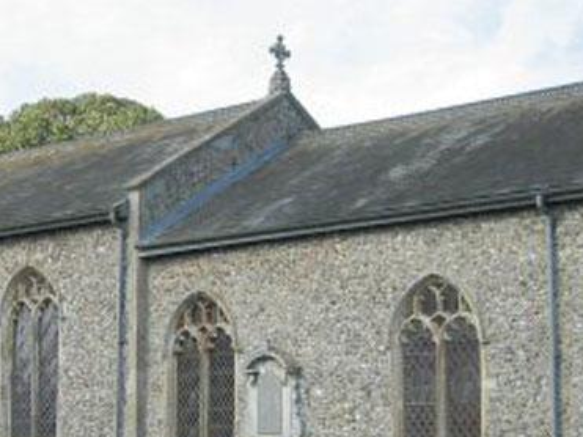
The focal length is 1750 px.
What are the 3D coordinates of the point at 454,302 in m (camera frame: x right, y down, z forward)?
(2.14, 1.11, 23.33)

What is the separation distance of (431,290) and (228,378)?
150 inches

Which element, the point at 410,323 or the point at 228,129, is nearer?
the point at 410,323

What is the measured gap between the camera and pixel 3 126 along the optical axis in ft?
177

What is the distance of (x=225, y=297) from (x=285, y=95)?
588 cm

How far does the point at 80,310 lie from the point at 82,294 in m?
0.25

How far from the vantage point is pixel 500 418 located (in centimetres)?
2260

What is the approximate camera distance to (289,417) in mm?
24523

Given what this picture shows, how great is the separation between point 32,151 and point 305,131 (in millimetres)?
6420

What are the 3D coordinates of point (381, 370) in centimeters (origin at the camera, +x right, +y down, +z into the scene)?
(120, 204, 2378)

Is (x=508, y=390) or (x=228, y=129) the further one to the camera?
(x=228, y=129)

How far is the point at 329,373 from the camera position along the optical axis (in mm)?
24326

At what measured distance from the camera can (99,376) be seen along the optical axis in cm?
2693

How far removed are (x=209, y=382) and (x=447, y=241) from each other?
4640 mm

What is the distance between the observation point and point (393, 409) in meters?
23.6

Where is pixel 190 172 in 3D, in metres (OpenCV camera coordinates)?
(-1.61, -0.74, 28.11)

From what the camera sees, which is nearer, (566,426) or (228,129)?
(566,426)

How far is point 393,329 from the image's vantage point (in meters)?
23.7

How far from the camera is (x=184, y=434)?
26.2m

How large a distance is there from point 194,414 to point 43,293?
12.1 ft

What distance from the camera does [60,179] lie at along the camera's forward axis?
31171 millimetres
